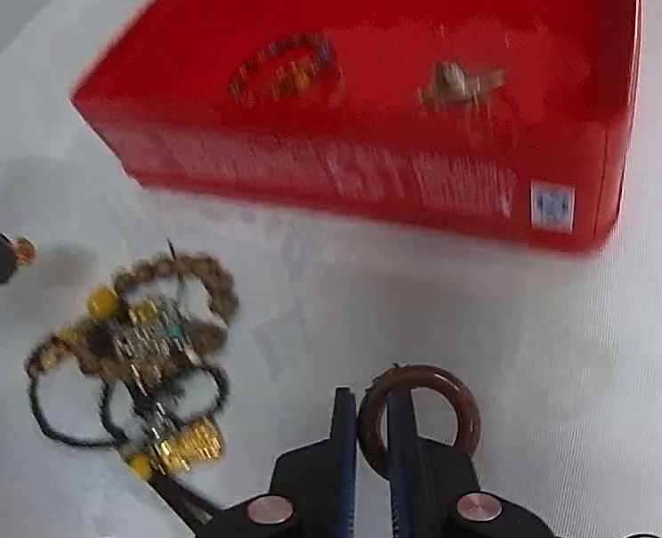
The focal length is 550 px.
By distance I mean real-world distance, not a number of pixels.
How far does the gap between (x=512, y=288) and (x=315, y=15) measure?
0.23 meters

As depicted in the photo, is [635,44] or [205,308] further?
[205,308]

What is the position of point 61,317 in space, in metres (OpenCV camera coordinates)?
(-0.142, 0.026, 0.261)

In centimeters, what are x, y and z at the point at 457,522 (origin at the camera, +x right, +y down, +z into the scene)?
(1.8, 3.8, 7.4)

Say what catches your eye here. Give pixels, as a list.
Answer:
- brown ring (420, 413)

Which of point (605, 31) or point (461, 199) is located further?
point (605, 31)

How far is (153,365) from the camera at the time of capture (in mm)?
213

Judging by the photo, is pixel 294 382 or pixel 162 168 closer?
pixel 294 382

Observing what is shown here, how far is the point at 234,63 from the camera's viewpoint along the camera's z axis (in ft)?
1.05

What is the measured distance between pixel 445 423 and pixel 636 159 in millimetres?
135

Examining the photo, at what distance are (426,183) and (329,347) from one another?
0.07 metres

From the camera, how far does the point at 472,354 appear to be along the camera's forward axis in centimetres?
18.6

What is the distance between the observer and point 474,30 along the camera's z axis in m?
0.27

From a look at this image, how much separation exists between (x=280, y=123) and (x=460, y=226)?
0.08 m

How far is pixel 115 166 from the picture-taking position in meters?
0.31

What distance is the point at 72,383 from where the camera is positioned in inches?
9.32

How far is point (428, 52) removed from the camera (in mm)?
272

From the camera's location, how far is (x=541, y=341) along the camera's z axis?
7.05 inches
